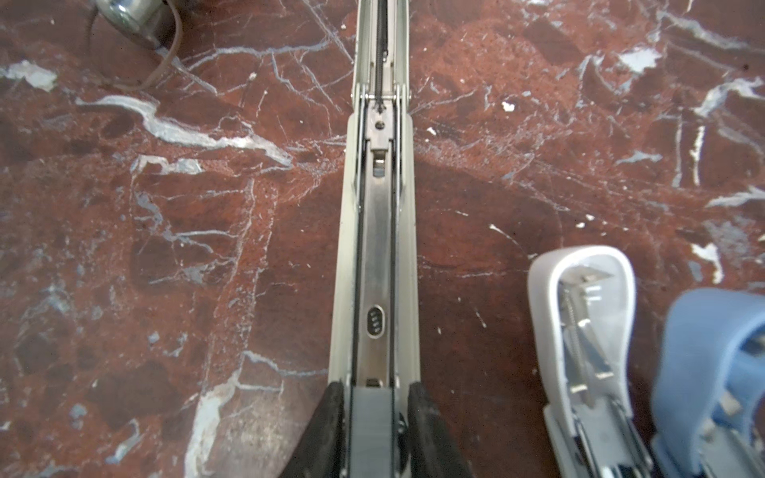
Q1. Up-down offset from the TCP line to the small white stapler @ (580, 331), per the wrist camera? In m, please.
A1. Up 0.021 m

Q2. Is the small white stapler @ (580, 331) left or right of the robot hand?
A2. Right

Q3. Report the distance the small white stapler @ (580, 331) lies ahead of the fingertips along the gripper's heading. In m, please.
A3. About 0.006 m

